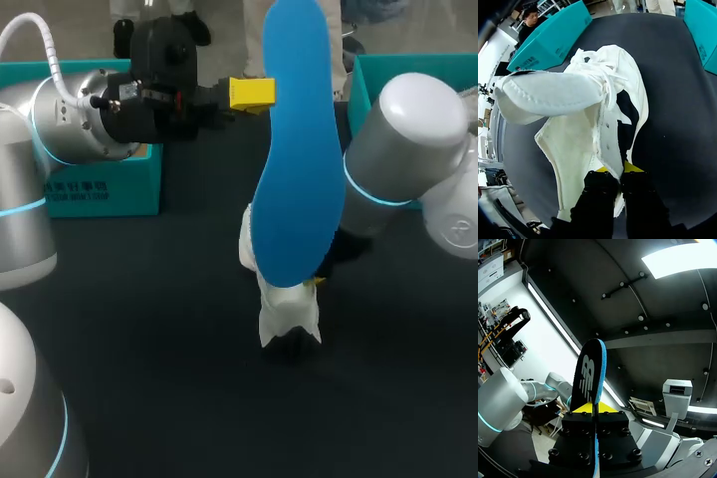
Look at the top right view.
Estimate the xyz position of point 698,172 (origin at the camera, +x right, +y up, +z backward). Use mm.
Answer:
(171, -96, -99)

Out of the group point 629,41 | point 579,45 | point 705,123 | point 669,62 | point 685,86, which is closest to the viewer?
point 705,123

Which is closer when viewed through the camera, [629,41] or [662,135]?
[662,135]

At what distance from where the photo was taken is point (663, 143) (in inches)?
5.58

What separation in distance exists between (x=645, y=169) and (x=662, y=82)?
0.163m

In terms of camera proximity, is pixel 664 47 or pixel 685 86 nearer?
pixel 685 86

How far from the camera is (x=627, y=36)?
0.221m

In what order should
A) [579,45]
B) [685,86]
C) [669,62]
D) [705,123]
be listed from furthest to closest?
[579,45] > [669,62] > [685,86] > [705,123]

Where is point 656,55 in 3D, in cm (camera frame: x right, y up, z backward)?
(12.2, 14.6, -17.5)

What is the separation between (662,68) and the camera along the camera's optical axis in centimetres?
16.5

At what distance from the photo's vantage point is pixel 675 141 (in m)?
0.134

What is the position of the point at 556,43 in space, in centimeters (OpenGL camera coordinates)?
(-14.4, 23.2, -24.6)

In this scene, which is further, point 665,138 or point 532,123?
point 532,123

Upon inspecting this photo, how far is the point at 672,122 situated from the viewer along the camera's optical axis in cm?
14.1

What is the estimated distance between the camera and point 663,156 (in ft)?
0.450

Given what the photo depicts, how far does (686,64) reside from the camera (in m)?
0.141

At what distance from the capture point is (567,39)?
0.905 feet

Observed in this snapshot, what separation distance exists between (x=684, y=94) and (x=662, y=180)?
16.2cm

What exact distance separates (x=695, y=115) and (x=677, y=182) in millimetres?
125

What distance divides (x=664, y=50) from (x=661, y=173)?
0.267m

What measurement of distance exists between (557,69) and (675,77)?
0.335m

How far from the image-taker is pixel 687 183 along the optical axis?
10.5cm

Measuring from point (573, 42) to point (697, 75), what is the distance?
1.306 ft
